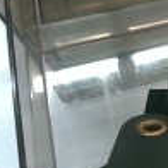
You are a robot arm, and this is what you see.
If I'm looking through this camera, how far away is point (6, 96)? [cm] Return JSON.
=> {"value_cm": 22.4}
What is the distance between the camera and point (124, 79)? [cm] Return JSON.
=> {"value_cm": 20.6}
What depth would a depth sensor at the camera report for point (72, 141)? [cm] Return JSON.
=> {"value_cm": 20.2}
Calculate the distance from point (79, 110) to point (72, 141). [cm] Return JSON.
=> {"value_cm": 1.7}
